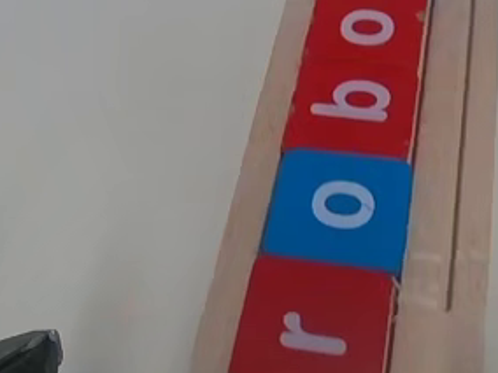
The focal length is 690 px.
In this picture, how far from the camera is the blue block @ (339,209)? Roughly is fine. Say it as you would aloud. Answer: One hundred forty-one millimetres
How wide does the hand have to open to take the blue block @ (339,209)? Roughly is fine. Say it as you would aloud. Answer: Twenty-eight millimetres
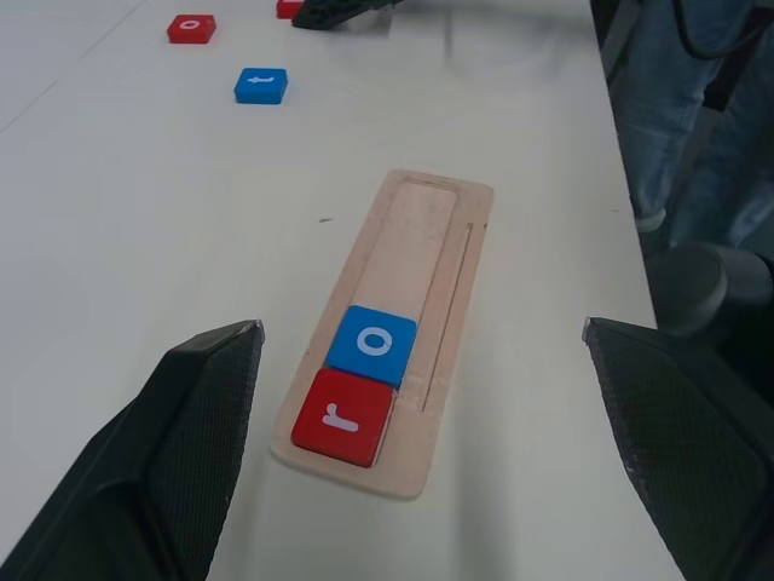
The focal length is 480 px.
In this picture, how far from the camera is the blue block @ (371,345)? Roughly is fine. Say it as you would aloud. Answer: One hundred seventy-two millimetres
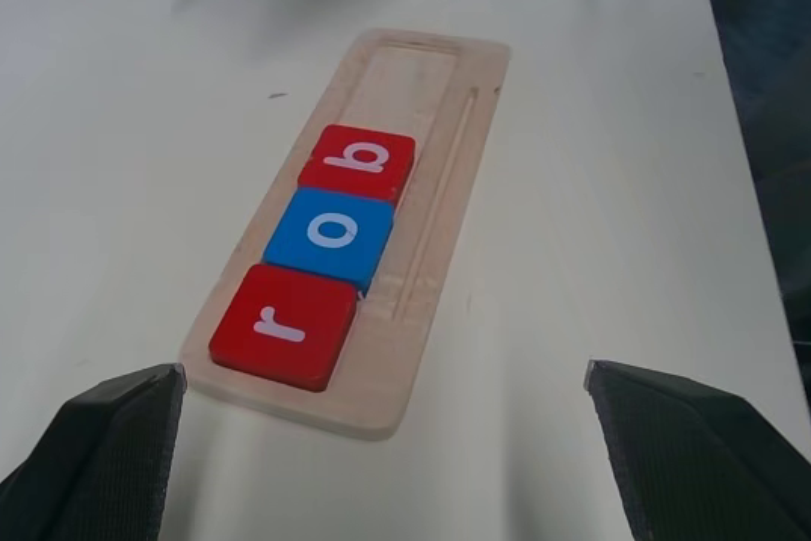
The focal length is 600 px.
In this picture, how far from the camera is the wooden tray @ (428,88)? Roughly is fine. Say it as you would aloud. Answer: One hundred ninety-five millimetres
